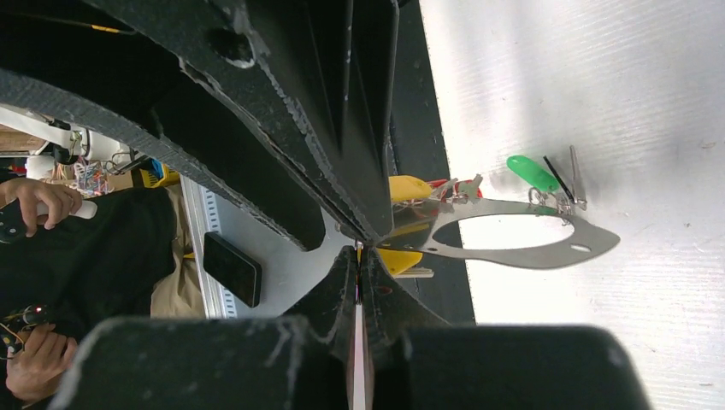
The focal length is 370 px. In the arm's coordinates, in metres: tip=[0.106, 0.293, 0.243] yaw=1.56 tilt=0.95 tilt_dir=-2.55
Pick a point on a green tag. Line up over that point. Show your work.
Green tag: at (521, 166)
Where the gripper would land: (524, 198)
Offset right in the image: about -0.001 m
Offset up in the image: about 0.028 m
Image right, in the arm's axes = (cos(yaw), sin(yaw)) = (cos(1.56), sin(1.56)) = (0.011, 1.000)
Image up, in the arm's axes = (-sin(yaw), cos(yaw)) = (-1.000, 0.011)
Move = offset right * image right + offset up * image up = -0.001 * (0.011, 1.000) + 0.028 * (-1.000, 0.011) = (-0.028, -0.001) m
Target = tip + move = (0.106, 0.293) + (-0.028, -0.001) = (0.078, 0.292) m
Distance to move = sqrt((-0.028)^2 + (-0.001)^2) = 0.028 m
Already lined up (within 0.02 m)? 0.028 >= 0.02, so no
